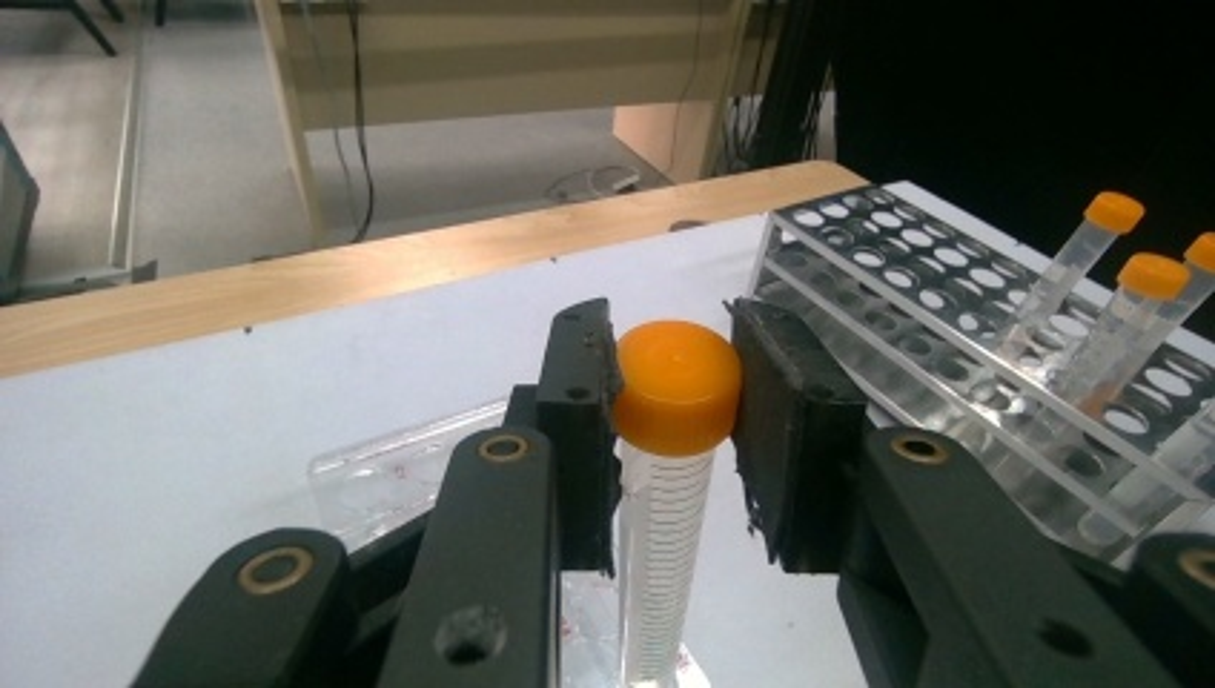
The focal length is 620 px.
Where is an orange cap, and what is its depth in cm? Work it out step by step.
Location: (680, 368)
Edges: (672, 455), (684, 321)
Size in the image = √((684 − 672)² + (455 − 321)²) = 135 px
Actual size ≈ 2.0 cm
Depth = focal length × actual size ÷ size in the image = 620 × 2.0 ÷ 135 = 9.2 cm
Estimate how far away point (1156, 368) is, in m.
0.293
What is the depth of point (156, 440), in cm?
29.2
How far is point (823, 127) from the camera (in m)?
1.528
